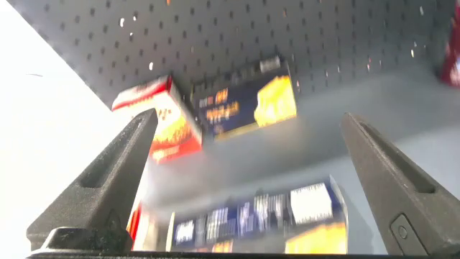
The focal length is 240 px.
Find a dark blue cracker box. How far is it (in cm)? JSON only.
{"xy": [291, 221], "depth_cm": 31.1}
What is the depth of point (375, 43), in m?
0.340
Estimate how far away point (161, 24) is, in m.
0.289
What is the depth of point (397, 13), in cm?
31.5
